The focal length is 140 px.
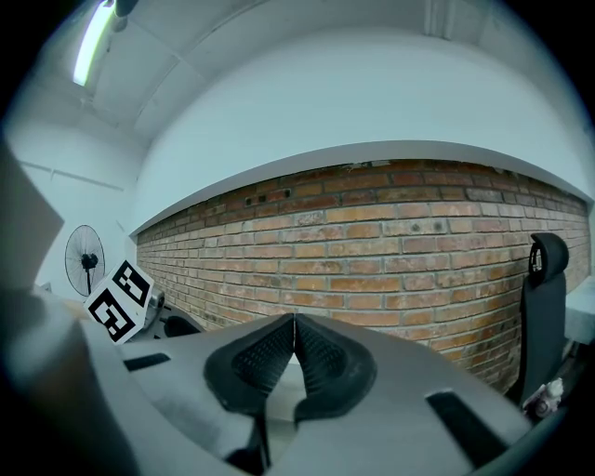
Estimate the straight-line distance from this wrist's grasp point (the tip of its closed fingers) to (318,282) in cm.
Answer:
36.9

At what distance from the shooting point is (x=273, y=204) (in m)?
0.547

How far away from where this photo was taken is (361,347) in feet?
0.184

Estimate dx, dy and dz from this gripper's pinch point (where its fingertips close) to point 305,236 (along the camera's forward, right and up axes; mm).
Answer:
(383, 33, 64)

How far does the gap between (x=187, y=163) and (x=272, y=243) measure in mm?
690

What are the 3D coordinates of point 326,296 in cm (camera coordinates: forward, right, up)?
(44.2, 9.5, -18.7)

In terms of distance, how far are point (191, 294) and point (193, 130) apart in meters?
1.038

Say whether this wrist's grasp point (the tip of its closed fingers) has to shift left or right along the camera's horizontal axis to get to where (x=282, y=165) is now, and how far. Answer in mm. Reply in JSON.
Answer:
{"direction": "left", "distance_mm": 45}

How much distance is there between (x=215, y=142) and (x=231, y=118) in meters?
0.141

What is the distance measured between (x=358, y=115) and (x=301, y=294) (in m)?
0.601

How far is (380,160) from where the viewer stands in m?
0.413

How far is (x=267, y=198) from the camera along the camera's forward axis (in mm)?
562

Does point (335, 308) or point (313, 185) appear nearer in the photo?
point (335, 308)

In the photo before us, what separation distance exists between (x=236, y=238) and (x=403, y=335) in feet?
2.426

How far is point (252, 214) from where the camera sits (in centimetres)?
58.2

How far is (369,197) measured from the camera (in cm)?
42.3

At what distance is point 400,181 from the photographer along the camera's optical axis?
1.272ft

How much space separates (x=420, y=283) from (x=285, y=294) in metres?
0.453

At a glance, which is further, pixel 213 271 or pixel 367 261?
pixel 213 271

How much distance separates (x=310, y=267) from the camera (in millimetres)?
473

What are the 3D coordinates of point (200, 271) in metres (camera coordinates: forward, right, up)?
(0.677, -0.540, -0.178)

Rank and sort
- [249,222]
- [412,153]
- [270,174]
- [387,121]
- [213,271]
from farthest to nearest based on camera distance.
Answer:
[213,271]
[249,222]
[270,174]
[412,153]
[387,121]

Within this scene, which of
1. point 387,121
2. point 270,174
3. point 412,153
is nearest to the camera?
point 387,121

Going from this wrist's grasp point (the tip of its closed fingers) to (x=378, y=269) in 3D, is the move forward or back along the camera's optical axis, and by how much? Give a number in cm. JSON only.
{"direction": "forward", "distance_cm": 28.8}

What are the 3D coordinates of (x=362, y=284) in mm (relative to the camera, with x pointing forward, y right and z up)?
(408, 201, -139)

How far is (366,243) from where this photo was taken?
1.363ft

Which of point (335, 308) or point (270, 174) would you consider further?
point (270, 174)
